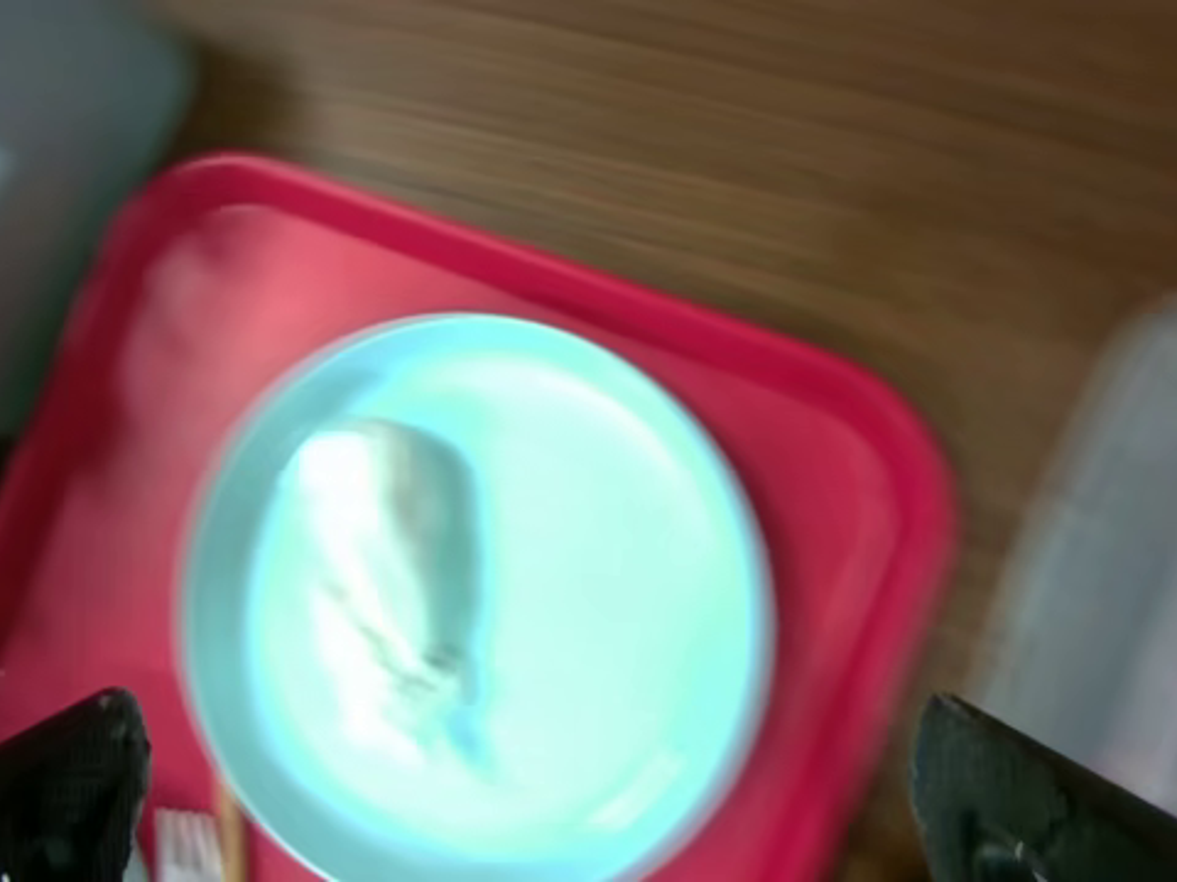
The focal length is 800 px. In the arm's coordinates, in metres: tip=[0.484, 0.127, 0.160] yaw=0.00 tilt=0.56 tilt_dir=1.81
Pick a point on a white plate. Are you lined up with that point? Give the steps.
White plate: at (624, 591)
Spot straight below the gripper: (605, 608)
Error right in the picture ≈ 0.006 m
Error up in the picture ≈ 0.006 m
Picture right, in the arm's axes = (cos(yaw), sin(yaw)) = (cos(0.00), sin(0.00)) = (1.000, 0.000)
Picture up, in the arm's axes = (-sin(yaw), cos(yaw)) = (0.000, 1.000)
Move = error right × picture right + error up × picture up = 0.006 × (1.000, 0.000) + 0.006 × (0.000, 1.000) = (0.006, 0.006) m
New position = tip + move = (0.484, 0.127) + (0.006, 0.006) = (0.490, 0.133) m
Distance to move = √(0.006² + 0.006²) = 0.008 m
Lined up (within 0.02 m)? 0.008 < 0.02, so yes
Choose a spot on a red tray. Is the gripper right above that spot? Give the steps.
Red tray: at (258, 260)
Spot straight below the gripper: (605, 608)
Error right in the picture ≈ -0.126 m
Error up in the picture ≈ 0.123 m
Picture right, in the arm's axes = (cos(yaw), sin(yaw)) = (cos(0.00), sin(0.00)) = (1.000, 0.000)
Picture up, in the arm's axes = (-sin(yaw), cos(yaw)) = (0.000, 1.000)
Move = error right × picture right + error up × picture up = -0.126 × (1.000, 0.000) + 0.123 × (0.000, 1.000) = (-0.126, 0.123) m
New position = tip + move = (0.484, 0.127) + (-0.126, 0.123) = (0.358, 0.250) m
Distance to move = √((-0.126)² + 0.123²) = 0.176 m
Lined up (within 0.02 m)? 0.176 ≥ 0.02, so no
